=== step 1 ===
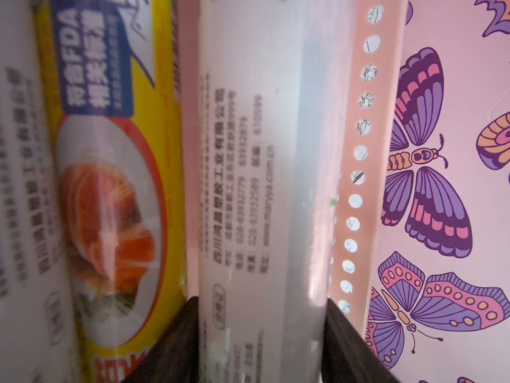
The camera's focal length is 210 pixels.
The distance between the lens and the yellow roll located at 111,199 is 6.5cm.
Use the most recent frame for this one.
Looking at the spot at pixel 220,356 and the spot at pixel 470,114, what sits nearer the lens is the spot at pixel 220,356.
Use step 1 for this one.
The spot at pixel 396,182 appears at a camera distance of 37.8cm.
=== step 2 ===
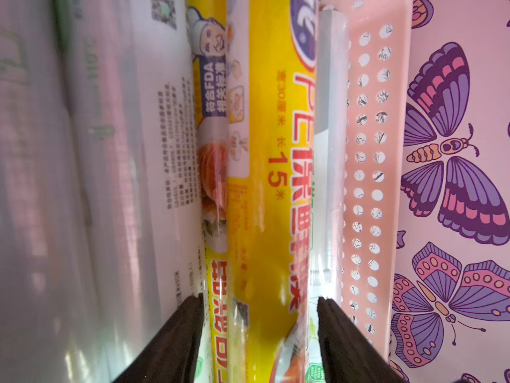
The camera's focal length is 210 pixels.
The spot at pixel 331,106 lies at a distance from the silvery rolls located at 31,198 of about 16.2cm.
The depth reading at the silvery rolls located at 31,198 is 6.4cm.
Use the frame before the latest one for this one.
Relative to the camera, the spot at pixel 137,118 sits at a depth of 6.2cm.
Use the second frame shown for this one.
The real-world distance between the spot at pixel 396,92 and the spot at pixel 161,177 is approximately 16.9cm.
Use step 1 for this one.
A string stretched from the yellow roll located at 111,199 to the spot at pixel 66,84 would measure 3.0cm.
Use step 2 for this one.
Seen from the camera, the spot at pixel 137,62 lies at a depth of 7.6cm.
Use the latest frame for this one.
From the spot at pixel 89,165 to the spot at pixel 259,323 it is 7.8cm.
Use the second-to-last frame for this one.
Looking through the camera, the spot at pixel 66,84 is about 5.4cm away.
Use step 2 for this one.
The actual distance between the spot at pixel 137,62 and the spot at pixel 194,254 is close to 7.5cm.
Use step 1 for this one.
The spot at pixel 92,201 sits 6.4cm from the camera.
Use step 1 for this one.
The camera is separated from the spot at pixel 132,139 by 6.3cm.
